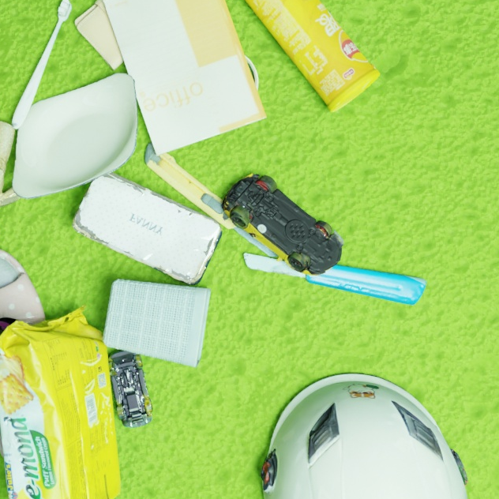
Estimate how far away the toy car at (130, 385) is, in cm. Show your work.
Endpoints: (121, 351), (138, 426)
Real span ~ 9.3 cm
Span in the image = sqrt((138 - 121)**2 + (426 - 351)**2) = 77 px
Focal length ~ 720 px
Depth = focal length * real span / span in the image = 720 * 9.3 / 77 = 87.0 cm
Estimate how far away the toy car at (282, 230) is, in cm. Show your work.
Endpoints: (232, 185), (333, 266)
Real span ~ 15.5 cm
Span in the image = sqrt((333 - 232)**2 + (266 - 185)**2) = 129 px
Depth = focal length * real span / span in the image = 720 * 15.5 / 129 = 86.5 cm
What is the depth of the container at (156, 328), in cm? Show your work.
Endpoints: (107, 310), (205, 327)
Real span ~ 11.7 cm
Span in the image = sqrt((205 - 107)**2 + (327 - 310)**2) = 99 px
Depth = focal length * real span / span in the image = 720 * 11.7 / 99 = 85.1 cm
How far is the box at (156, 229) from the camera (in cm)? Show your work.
Endpoints: (83, 197), (210, 256)
Real span ~ 16.9 cm
Span in the image = sqrt((210 - 83)**2 + (256 - 197)**2) = 140 px
Depth = focal length * real span / span in the image = 720 * 16.9 / 140 = 86.9 cm
